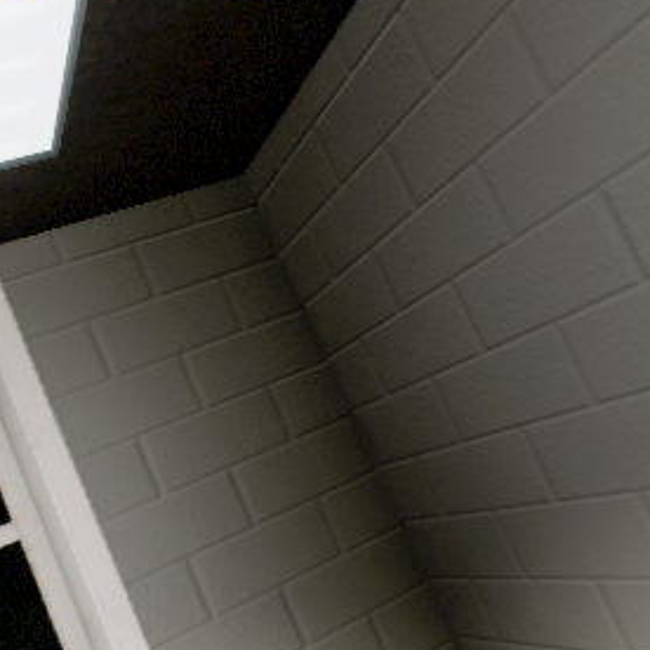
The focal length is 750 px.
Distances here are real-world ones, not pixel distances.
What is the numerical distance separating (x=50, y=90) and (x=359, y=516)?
4.42ft

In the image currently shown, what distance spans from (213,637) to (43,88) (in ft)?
4.32

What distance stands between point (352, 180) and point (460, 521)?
2.84 feet

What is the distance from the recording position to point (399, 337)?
1.88 metres

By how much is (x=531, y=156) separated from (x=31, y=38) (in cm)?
85

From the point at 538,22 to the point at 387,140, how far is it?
432mm

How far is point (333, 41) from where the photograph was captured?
175 centimetres

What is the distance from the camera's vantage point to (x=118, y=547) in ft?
5.80

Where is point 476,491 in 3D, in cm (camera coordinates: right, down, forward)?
(34, 39, 181)

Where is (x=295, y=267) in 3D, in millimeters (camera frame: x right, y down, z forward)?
(-100, -153, 2173)

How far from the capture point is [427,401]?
6.12ft

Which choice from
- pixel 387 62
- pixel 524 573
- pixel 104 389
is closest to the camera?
pixel 387 62

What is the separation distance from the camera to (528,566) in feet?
5.72

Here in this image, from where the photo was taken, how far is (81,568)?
5.57ft

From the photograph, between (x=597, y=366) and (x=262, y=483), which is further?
(x=262, y=483)

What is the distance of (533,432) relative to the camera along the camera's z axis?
161 centimetres

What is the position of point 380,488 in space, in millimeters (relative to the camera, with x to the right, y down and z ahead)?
(139, 465, 2130)

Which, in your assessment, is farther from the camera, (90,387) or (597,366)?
(90,387)

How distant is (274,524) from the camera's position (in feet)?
6.45

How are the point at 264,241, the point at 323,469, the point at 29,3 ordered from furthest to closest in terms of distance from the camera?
the point at 264,241 → the point at 323,469 → the point at 29,3

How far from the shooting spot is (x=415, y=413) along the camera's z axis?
1917mm

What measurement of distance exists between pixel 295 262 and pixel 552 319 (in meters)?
0.86
